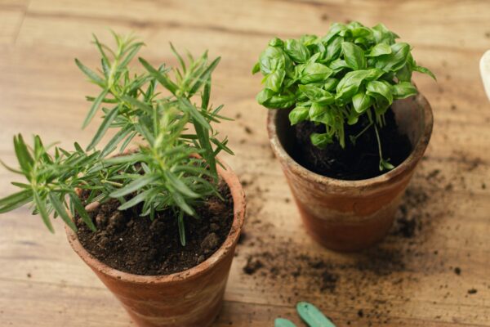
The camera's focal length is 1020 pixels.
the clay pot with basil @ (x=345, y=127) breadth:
5 inches
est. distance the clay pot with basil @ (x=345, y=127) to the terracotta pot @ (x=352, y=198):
2 inches
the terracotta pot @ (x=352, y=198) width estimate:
5 inches
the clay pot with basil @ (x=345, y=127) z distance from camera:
30 inches
